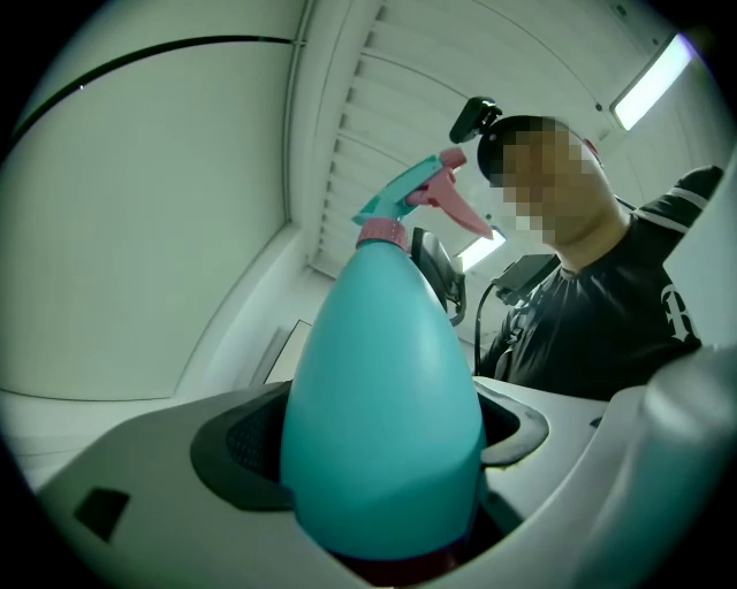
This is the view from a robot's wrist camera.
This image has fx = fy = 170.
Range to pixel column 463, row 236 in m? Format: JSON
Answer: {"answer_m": 1.8}
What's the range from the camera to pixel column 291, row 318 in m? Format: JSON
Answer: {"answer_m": 2.5}
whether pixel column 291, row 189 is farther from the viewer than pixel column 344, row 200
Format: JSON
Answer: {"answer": false}
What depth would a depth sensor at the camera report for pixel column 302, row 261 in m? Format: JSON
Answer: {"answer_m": 2.6}
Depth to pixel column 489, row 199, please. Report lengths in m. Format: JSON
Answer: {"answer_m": 1.3}
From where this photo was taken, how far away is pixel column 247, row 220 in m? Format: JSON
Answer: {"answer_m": 1.3}
